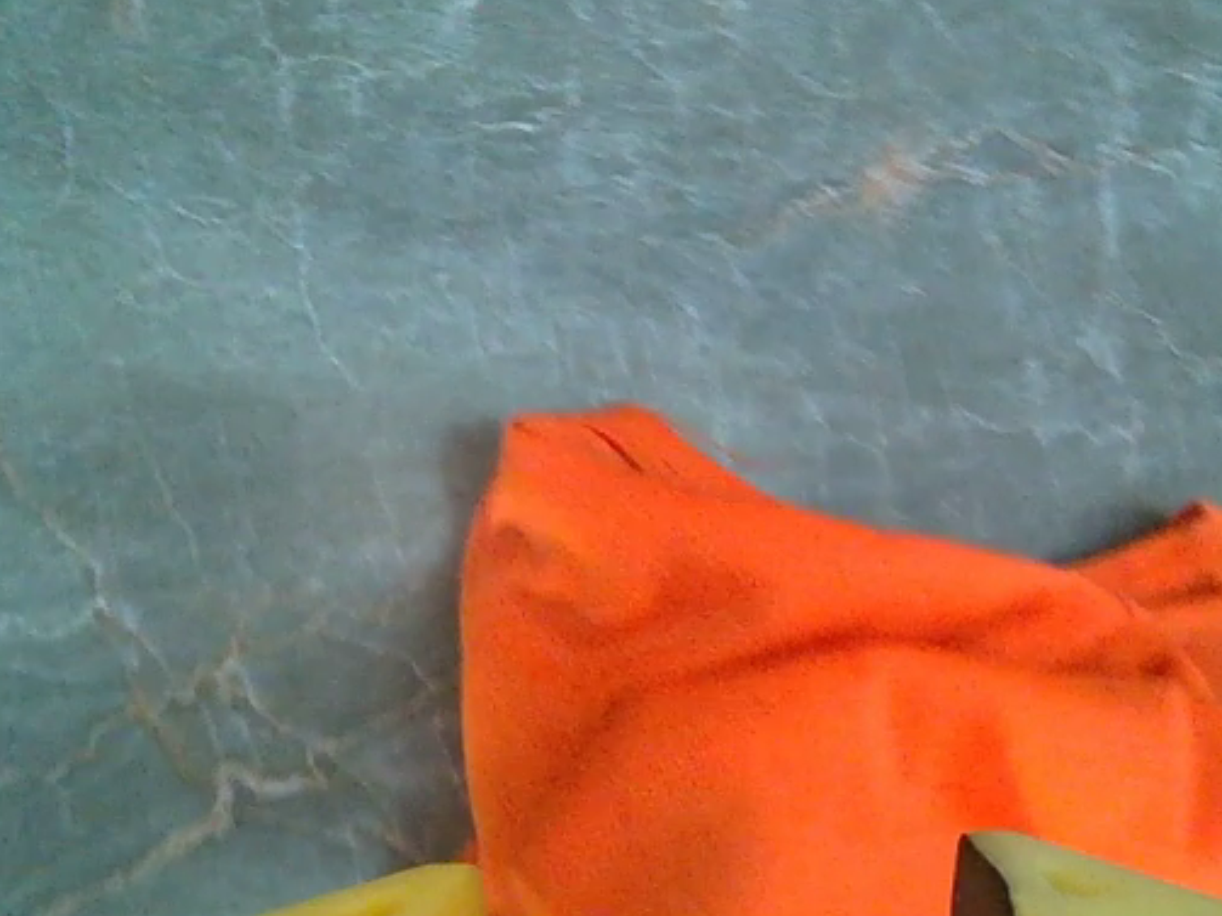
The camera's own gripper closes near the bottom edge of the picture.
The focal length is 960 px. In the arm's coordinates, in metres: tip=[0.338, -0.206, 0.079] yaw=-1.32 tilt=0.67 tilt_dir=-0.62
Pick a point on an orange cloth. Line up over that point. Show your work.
Orange cloth: pixel (747, 710)
Where the gripper would land: (593, 802)
Offset right in the image ~ 0.019 m
Offset up in the image ~ 0.011 m
Image right, in the arm's axes = (cos(yaw), sin(yaw)) = (cos(-1.32), sin(-1.32)) = (0.248, -0.969)
Image up, in the arm's axes = (-sin(yaw), cos(yaw)) = (0.969, 0.248)
Move = offset right * image right + offset up * image up = 0.019 * (0.248, -0.969) + 0.011 * (0.969, 0.248) = (0.015, -0.016) m
New position = tip + move = (0.338, -0.206) + (0.015, -0.016) = (0.353, -0.222) m
Length of the move = sqrt(0.015**2 + (-0.016)**2) = 0.022 m
Lined up already (within 0.02 m)? 0.022 >= 0.02, so no
